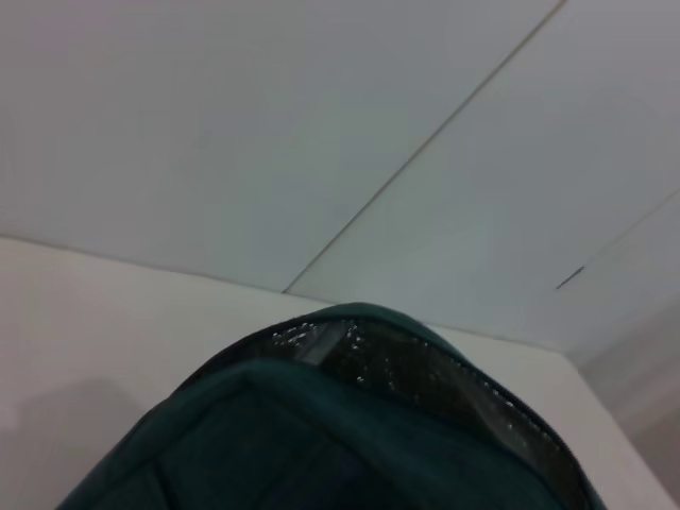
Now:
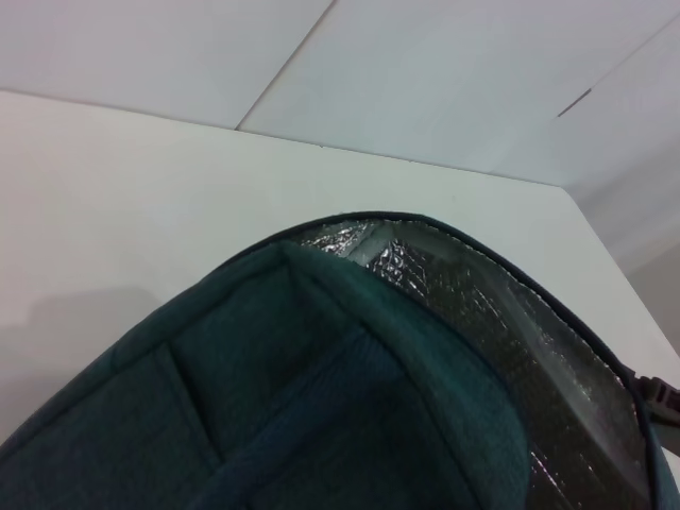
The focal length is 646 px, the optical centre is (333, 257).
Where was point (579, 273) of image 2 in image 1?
[587, 435]
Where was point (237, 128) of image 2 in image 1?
[284, 291]
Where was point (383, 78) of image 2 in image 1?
[409, 252]
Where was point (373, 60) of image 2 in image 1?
[402, 238]
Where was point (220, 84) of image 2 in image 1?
[276, 255]
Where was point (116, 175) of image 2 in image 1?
[189, 331]
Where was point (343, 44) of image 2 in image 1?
[379, 225]
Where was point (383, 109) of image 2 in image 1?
[407, 278]
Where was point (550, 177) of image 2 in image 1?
[552, 343]
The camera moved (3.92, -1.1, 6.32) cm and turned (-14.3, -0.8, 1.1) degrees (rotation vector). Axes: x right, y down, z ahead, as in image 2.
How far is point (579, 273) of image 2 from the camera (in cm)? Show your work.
In image 1: (587, 435)
Lens distortion: small
Without the rotation = (587, 435) rotated by (14.3, 0.8, -1.1) degrees = (590, 265)
Parallax in x = 590 - 579 = 11 px
Pixels from centre = 590 - 333 = 257 px
Depth = (focal length · move right - pixels from centre · move ahead) / parallax = (646 · 3.92 - 257 · 6.32) / 11 = (2532.32 - 1624.24) / 11 = 908.08 / 11 = 82.6 cm
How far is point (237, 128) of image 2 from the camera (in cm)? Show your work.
In image 1: (284, 291)
Lens distortion: small
Without the rotation = (284, 291) rotated by (14.3, 0.8, -1.1) degrees = (291, 129)
Parallax in x = 291 - 237 = 54 px
Pixels from centre = 291 - 333 = -42 px
Depth = (focal length · move right - pixels from centre · move ahead) / parallax = (646 · 3.92 - (-42) · 6.32) / 54 = (2532.32 - (-265.44)) / 54 = 2797.76 / 54 = 51.8 cm
